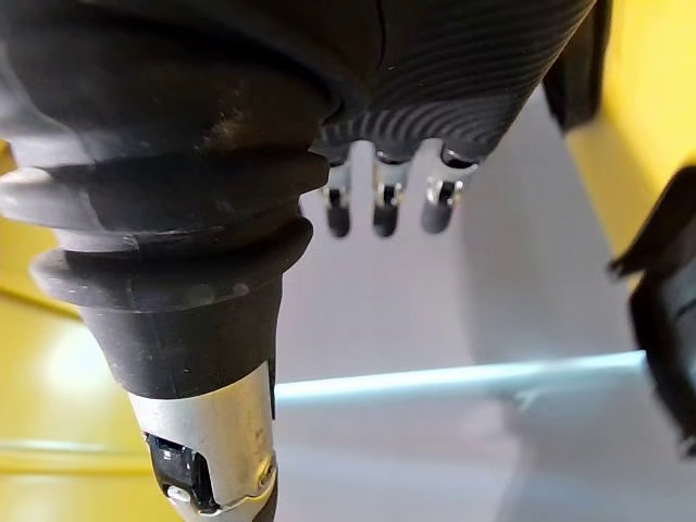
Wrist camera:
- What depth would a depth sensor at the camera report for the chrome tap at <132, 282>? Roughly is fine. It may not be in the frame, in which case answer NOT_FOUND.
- NOT_FOUND
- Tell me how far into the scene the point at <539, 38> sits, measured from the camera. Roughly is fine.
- 0.06 metres
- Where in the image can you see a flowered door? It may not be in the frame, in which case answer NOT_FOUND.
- NOT_FOUND
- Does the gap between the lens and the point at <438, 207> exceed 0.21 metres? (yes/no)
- no
